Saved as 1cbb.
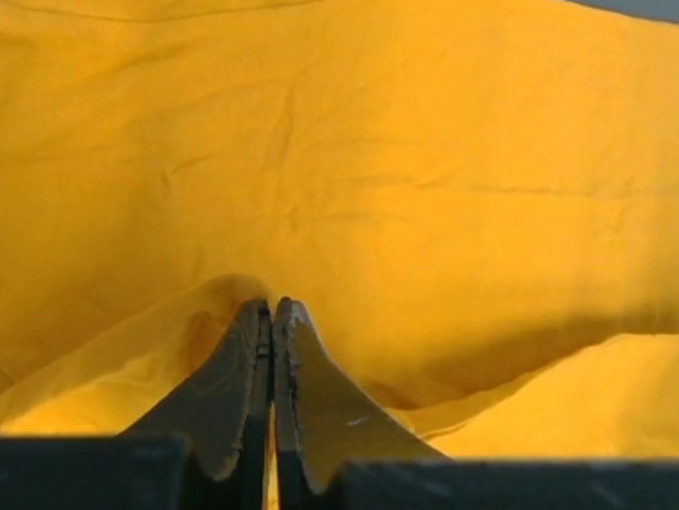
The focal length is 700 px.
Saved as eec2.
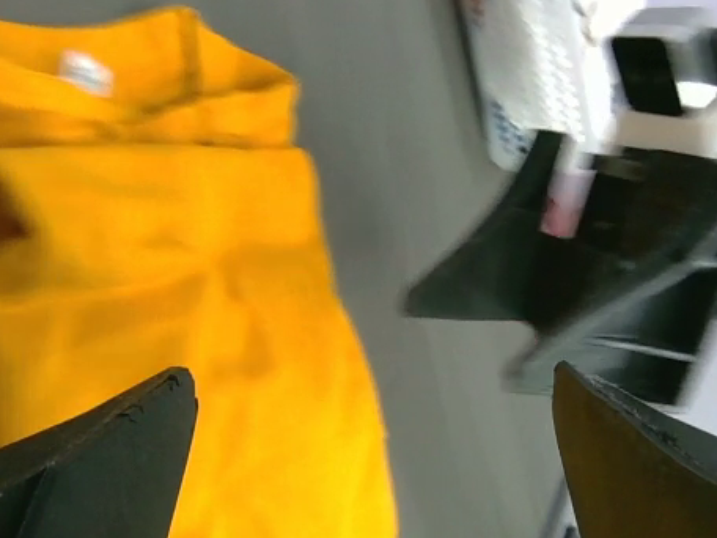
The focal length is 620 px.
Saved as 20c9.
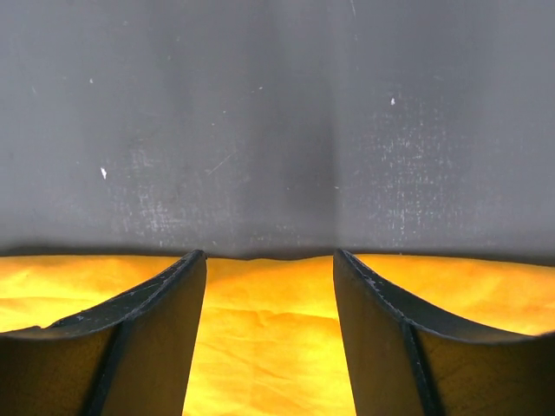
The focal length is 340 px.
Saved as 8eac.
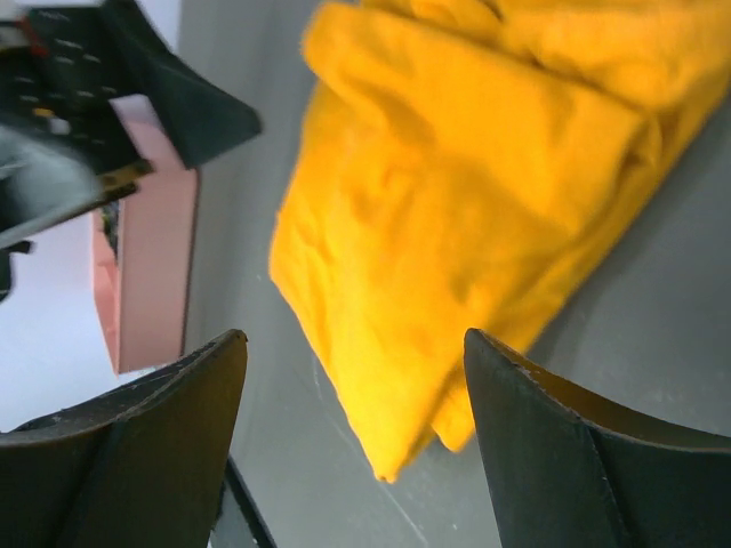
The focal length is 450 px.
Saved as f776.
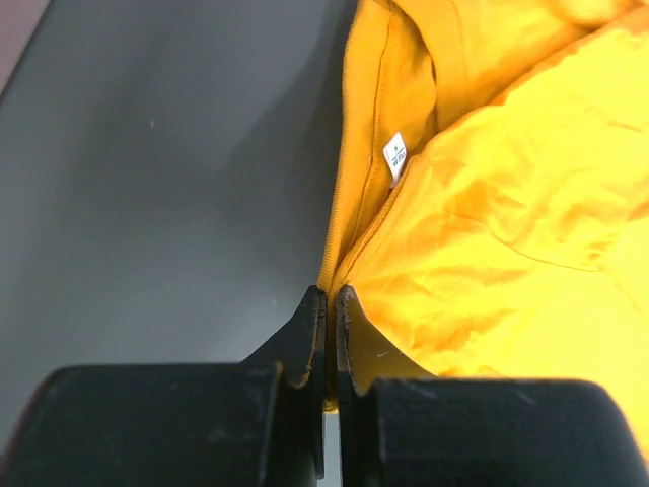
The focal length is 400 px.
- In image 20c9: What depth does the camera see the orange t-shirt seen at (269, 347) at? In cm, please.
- approximately 21.2 centimetres
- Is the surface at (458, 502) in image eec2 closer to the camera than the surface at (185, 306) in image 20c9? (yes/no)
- no
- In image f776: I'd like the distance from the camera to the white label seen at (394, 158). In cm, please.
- approximately 16.6 centimetres
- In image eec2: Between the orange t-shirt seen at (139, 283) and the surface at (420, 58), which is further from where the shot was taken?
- the surface at (420, 58)
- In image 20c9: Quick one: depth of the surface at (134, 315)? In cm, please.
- approximately 7.8 centimetres
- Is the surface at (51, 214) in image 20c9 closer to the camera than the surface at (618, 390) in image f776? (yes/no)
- yes
